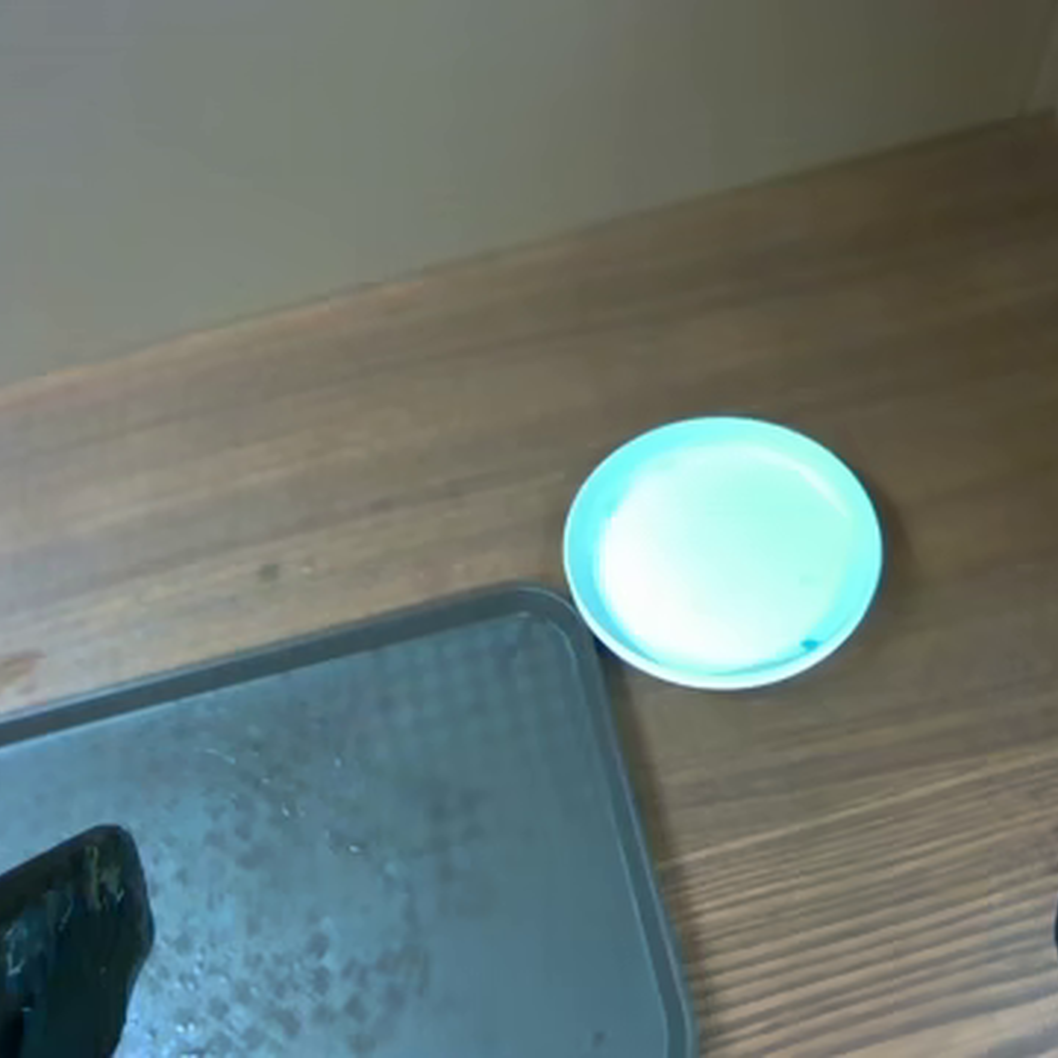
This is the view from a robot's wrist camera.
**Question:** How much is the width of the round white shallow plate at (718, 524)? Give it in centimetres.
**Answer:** 18.6

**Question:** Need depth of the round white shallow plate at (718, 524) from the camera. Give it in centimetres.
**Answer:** 59.6

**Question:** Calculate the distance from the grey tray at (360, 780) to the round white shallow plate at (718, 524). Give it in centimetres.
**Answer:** 26.0

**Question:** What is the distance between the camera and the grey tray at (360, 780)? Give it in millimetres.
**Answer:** 533

